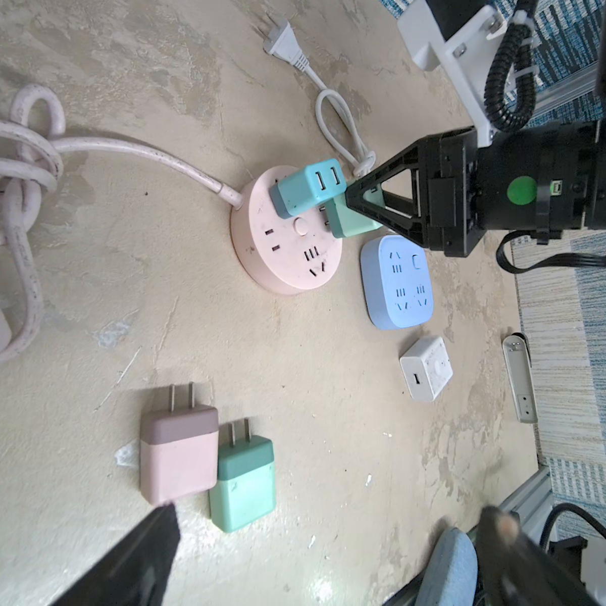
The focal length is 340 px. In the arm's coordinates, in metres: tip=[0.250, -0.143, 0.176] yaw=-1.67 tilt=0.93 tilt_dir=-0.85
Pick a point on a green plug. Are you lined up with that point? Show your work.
Green plug: at (244, 491)
Where the gripper would land, going straight down: (157, 418)
Offset right in the picture ≈ 0.056 m
Offset up in the picture ≈ -0.050 m
Picture right, in the arm's axes = (cos(yaw), sin(yaw)) = (cos(-1.67), sin(-1.67)) = (-0.099, -0.995)
Picture up, in the arm's axes = (-sin(yaw), cos(yaw)) = (0.995, -0.099)
Move = offset right × picture right + offset up × picture up = 0.056 × (-0.099, -0.995) + (-0.050) × (0.995, -0.099) = (-0.055, -0.051) m
Target = tip + move = (0.250, -0.143) + (-0.055, -0.051) = (0.195, -0.194) m
Length of the move = √((-0.055)² + (-0.051)²) = 0.075 m
Lined up (within 0.02 m)? 0.075 ≥ 0.02, so no
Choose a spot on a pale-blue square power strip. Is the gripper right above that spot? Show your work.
Pale-blue square power strip: at (396, 281)
Where the gripper would land, going straight down: (157, 418)
Offset right in the picture ≈ 0.234 m
Offset up in the picture ≈ 0.107 m
Picture right, in the arm's axes = (cos(yaw), sin(yaw)) = (cos(-1.67), sin(-1.67)) = (-0.099, -0.995)
Picture up, in the arm's axes = (-sin(yaw), cos(yaw)) = (0.995, -0.099)
Move = offset right × picture right + offset up × picture up = 0.234 × (-0.099, -0.995) + 0.107 × (0.995, -0.099) = (0.083, -0.243) m
Target = tip + move = (0.250, -0.143) + (0.083, -0.243) = (0.333, -0.386) m
Length of the move = √(0.083² + (-0.243)²) = 0.257 m
Lined up (within 0.02 m)? 0.257 ≥ 0.02, so no
